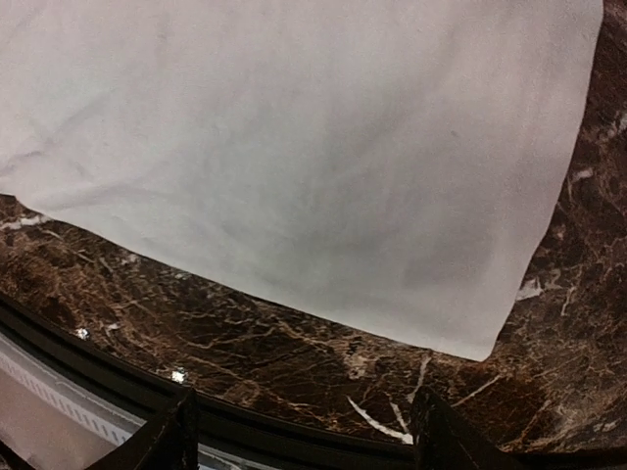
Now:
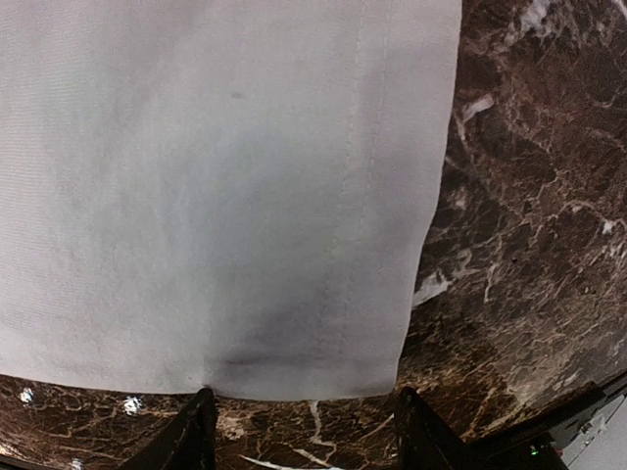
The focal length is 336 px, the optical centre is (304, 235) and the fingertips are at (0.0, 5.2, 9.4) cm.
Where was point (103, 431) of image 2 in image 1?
[246, 348]
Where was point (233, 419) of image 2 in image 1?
[363, 359]
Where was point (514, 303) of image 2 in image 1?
[581, 324]
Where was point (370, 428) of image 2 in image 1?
[453, 400]
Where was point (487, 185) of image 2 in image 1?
[579, 227]
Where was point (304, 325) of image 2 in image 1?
[445, 288]
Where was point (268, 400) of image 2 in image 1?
[398, 346]
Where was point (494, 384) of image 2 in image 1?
[550, 396]
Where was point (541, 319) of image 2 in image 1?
[598, 349]
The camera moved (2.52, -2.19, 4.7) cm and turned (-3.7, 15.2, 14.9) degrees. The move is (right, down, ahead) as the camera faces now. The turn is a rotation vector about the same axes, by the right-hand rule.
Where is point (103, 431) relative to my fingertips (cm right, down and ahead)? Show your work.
Same point in image 1: (246, 348)
Lens distortion: too large to triangulate
Depth ≈ 10.1 cm
Right of the camera ≈ -8.0 cm
Down from the camera ≈ 7.8 cm
From the fingertips = (right, down, depth) - fingertips = (-8.0, 7.8, 10.1) - (0.0, 5.2, 9.4) = (-8.0, 2.6, 0.7) cm
Is that point where the fingertips would close? no
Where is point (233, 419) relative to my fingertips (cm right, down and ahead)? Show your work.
Same point in image 1: (363, 359)
Lens distortion: too large to triangulate
Depth ≈ 10.5 cm
Right of the camera ≈ -2.5 cm
Down from the camera ≈ 6.5 cm
From the fingertips = (right, down, depth) - fingertips = (-2.5, 6.5, 10.5) - (0.0, 5.2, 9.4) = (-2.5, 1.3, 1.1) cm
Is that point where the fingertips would close? maybe
